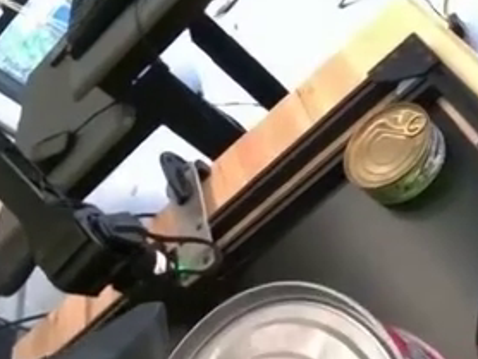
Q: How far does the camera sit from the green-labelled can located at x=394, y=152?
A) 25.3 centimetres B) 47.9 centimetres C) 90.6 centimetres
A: B
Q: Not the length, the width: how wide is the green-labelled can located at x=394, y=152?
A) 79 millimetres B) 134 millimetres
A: A
